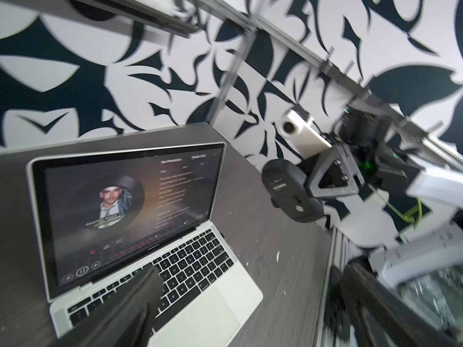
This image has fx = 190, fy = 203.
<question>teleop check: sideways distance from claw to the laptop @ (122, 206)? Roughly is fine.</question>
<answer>Left by 19 centimeters</answer>
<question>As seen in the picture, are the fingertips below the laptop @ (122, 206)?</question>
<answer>Yes</answer>
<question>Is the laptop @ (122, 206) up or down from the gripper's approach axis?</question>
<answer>Down</answer>
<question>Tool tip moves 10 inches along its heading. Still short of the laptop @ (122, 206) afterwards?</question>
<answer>No</answer>
